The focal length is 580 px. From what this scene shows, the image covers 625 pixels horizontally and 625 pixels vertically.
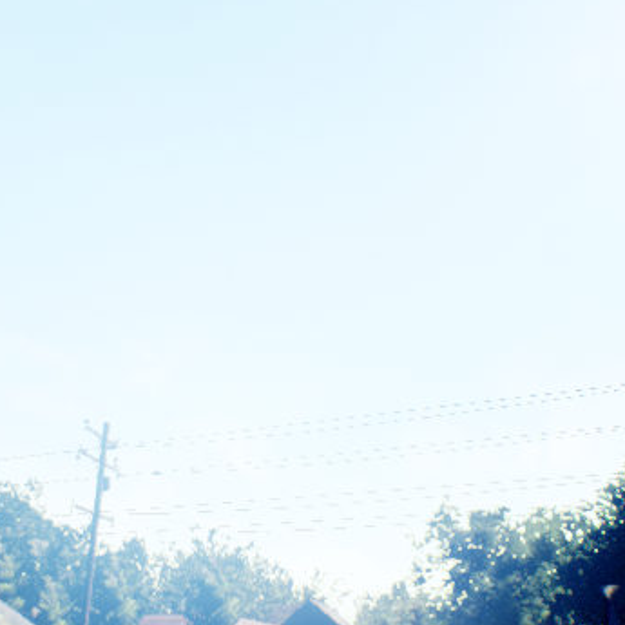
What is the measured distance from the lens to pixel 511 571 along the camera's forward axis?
80.3m

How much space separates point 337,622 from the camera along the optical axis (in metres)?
57.6

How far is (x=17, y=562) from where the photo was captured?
3428 centimetres

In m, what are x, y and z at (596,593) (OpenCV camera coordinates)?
(27.68, 28.65, 60.48)

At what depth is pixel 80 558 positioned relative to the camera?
3717 centimetres

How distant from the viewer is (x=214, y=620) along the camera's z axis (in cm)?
2841

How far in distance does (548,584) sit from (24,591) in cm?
5923

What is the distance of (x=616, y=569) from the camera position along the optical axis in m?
56.9

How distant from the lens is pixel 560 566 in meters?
64.2

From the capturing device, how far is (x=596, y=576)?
57.6 m

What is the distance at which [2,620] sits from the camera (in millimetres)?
3251

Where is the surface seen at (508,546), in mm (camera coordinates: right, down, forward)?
(25360, 32030, 79886)

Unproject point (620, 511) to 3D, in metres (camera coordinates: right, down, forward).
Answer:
(30.30, 20.92, 63.01)
